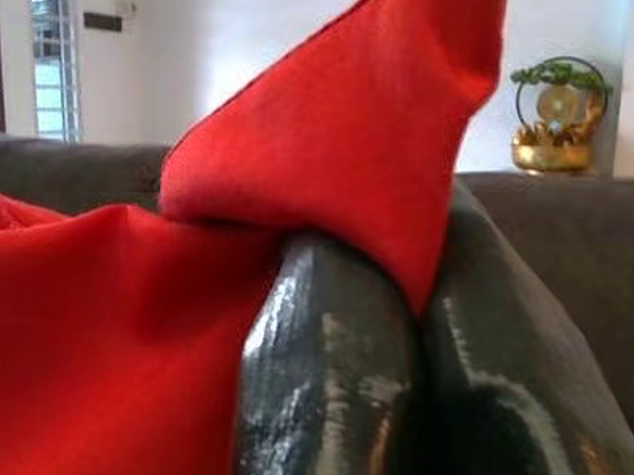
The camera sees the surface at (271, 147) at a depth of 7 cm.
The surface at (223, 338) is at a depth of 8 cm.
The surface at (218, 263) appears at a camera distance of 8 cm.
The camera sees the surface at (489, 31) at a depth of 7 cm.
